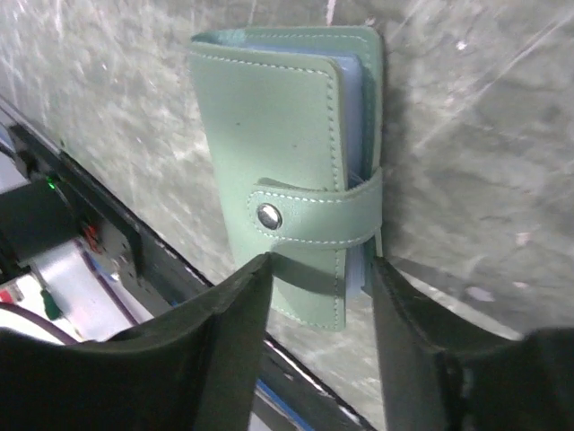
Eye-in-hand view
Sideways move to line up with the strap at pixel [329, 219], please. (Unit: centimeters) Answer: 0.4cm right
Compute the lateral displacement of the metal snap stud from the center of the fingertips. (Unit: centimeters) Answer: 1.7cm left
